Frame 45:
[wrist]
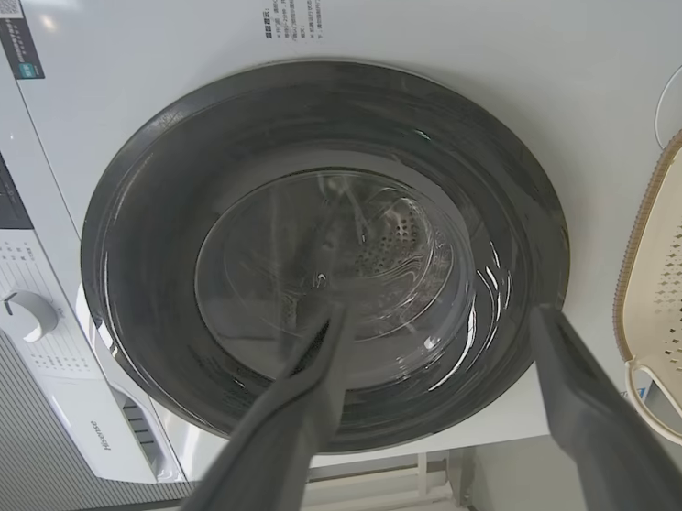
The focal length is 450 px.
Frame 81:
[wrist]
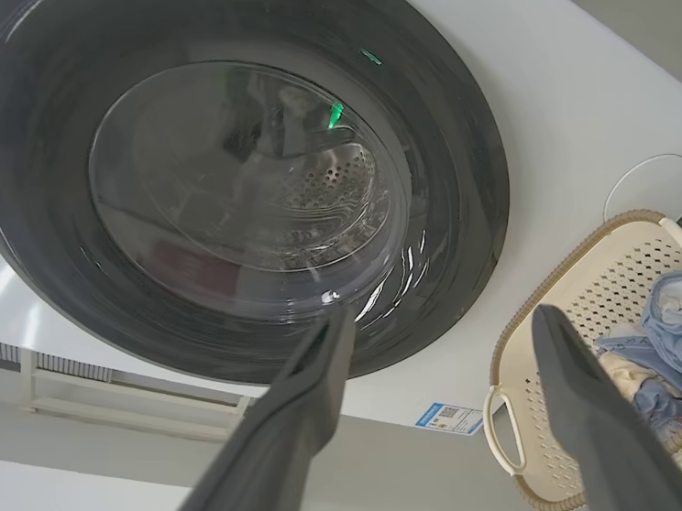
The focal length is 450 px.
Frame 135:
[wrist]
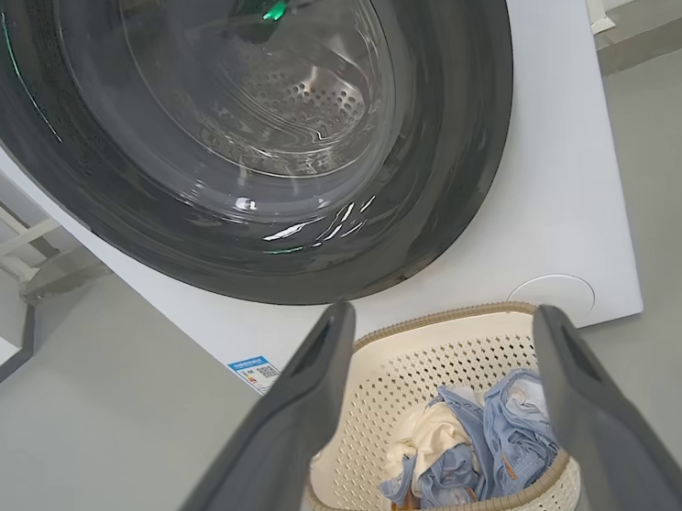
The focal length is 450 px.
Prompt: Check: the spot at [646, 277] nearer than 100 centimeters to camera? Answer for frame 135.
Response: Yep

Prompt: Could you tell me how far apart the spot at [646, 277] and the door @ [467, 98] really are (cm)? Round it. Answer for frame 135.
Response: 40 centimeters

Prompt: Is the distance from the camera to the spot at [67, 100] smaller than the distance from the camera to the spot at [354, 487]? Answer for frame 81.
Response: Yep

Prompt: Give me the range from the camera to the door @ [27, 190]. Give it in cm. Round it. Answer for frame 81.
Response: 42 centimeters

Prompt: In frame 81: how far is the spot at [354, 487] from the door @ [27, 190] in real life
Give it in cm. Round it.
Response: 100 centimeters

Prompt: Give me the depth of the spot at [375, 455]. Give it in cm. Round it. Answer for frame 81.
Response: 109 centimeters

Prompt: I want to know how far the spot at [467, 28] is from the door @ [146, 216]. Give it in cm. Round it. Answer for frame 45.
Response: 31 centimeters

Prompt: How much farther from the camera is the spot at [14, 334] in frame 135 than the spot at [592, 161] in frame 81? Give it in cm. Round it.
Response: 122 centimeters

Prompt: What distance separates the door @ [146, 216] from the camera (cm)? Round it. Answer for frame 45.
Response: 41 centimeters

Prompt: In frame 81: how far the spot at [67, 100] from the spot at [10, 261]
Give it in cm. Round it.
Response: 18 centimeters

